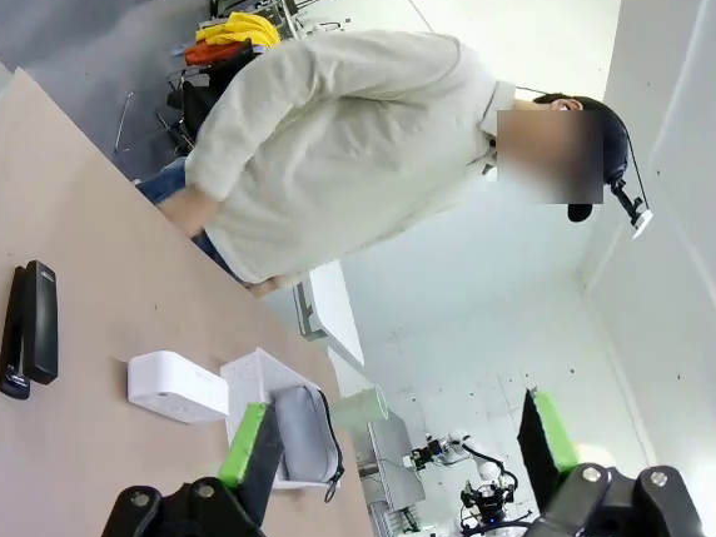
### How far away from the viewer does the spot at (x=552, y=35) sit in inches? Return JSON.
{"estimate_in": 92.2}

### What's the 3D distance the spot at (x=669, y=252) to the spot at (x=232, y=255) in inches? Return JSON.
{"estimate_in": 88.0}

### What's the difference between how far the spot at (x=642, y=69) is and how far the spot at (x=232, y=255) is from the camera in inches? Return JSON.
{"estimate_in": 38.1}

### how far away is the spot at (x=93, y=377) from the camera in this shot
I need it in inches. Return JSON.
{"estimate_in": 16.0}

